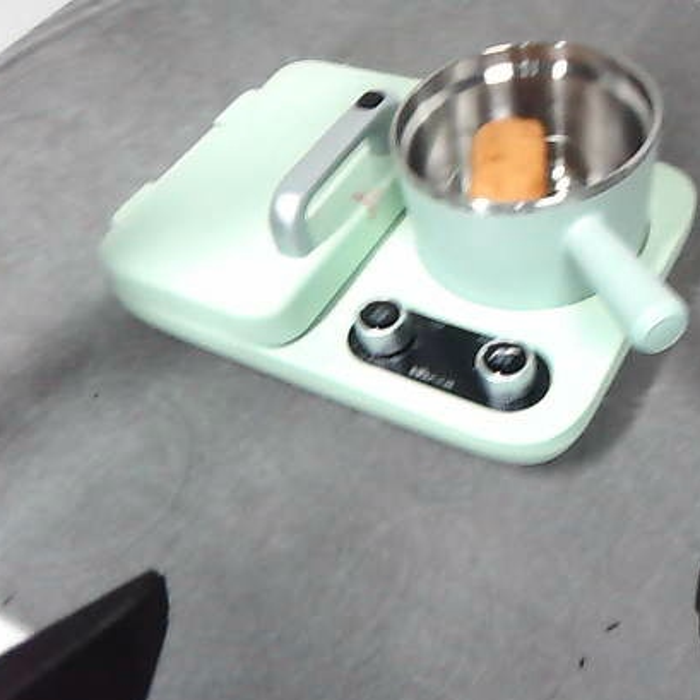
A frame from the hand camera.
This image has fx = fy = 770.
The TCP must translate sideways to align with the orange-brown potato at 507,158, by 4.3 centimeters right.
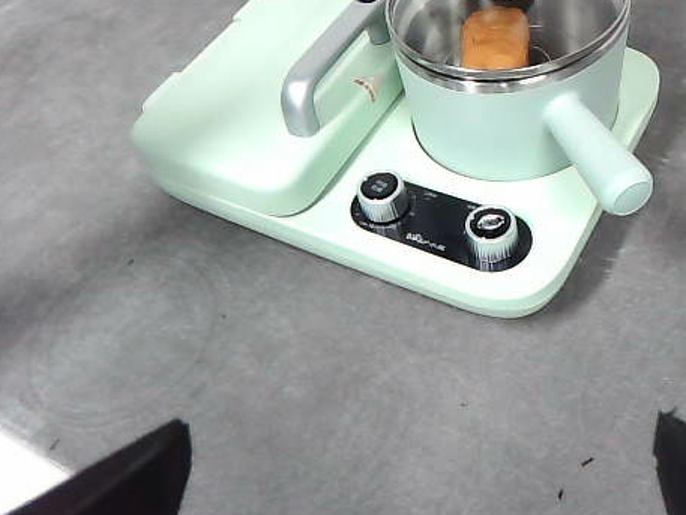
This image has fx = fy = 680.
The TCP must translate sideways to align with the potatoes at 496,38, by 4.7 centimeters right.
